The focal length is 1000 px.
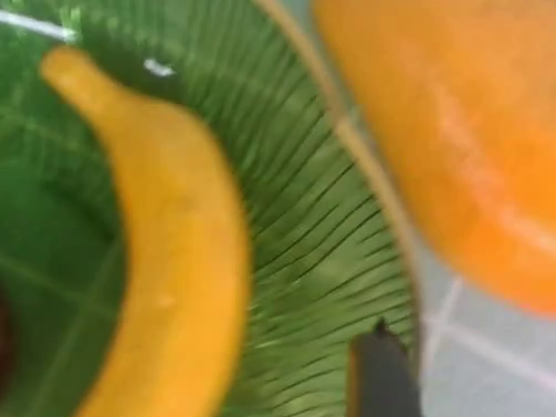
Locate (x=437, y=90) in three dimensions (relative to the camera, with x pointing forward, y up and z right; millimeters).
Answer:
(266, 31, 41)

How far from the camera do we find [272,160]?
11.00 inches

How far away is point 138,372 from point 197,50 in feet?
0.296

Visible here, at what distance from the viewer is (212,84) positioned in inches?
11.10

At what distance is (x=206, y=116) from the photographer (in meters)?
0.287

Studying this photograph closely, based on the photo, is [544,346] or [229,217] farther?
[544,346]

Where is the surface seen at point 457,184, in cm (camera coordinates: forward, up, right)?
(26.4, 0.6, 4.6)

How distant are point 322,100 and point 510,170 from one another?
51mm

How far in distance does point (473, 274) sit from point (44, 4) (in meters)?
0.141

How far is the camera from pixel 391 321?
0.263 metres

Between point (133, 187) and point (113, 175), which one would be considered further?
point (113, 175)

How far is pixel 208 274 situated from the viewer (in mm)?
265

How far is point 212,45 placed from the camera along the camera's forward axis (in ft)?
0.912

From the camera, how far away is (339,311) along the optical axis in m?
0.269

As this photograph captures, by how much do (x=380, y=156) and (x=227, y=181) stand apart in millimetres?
42

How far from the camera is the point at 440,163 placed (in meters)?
0.265

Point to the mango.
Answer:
(500, 125)
